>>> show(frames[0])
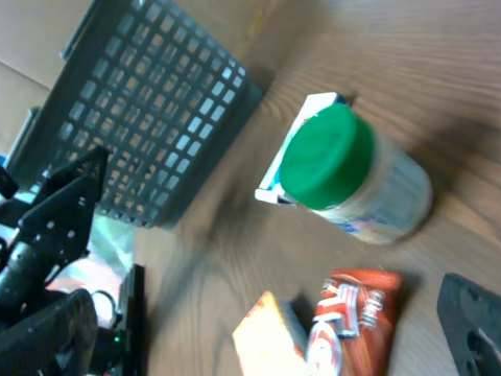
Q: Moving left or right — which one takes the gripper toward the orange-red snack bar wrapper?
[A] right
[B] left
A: [A] right
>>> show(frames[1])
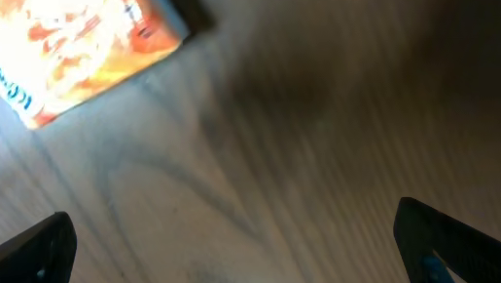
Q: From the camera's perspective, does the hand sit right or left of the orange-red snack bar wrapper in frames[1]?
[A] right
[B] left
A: [A] right
